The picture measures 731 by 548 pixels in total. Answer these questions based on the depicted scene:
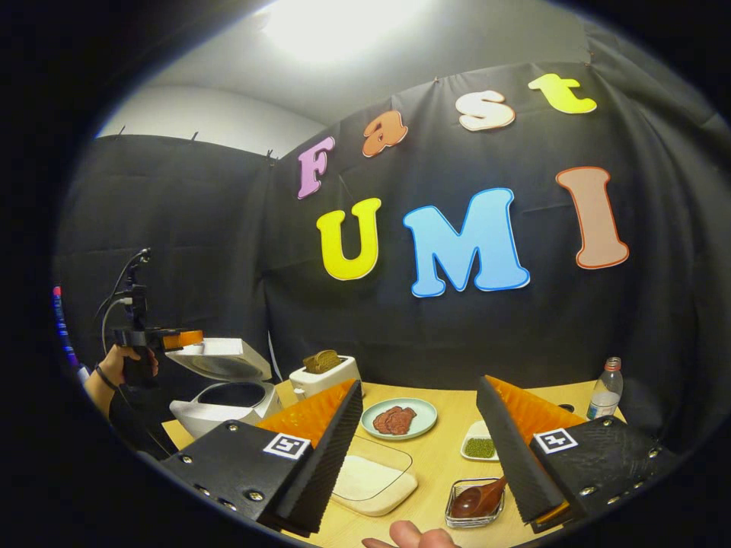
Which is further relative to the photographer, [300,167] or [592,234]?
[300,167]

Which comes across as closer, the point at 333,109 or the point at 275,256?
the point at 275,256

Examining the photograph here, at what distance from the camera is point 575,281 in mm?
422

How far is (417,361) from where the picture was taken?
713mm

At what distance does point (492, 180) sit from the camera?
55.9 cm

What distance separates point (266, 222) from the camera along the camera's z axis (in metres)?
1.30

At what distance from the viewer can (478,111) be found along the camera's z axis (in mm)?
577

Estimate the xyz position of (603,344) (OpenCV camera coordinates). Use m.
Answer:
(0.578, 0.205, 0.364)

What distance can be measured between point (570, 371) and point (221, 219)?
1607mm

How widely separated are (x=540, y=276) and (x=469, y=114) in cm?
64.1

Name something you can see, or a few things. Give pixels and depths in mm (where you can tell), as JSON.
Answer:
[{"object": "bottle", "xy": [603, 395], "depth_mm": 203}, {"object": "white rice cooker", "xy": [219, 412]}, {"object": "wooden table", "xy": [444, 395], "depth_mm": 622}, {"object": "wooden spoon", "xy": [478, 500]}]

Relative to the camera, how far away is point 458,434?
0.41m

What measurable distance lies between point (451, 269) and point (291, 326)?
32.45 inches

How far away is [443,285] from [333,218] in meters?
0.53

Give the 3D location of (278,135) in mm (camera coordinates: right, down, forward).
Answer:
(-854, -1372, 1761)

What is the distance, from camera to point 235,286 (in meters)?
1.12

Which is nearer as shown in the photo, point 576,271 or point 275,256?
point 576,271

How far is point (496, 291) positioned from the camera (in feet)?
1.83
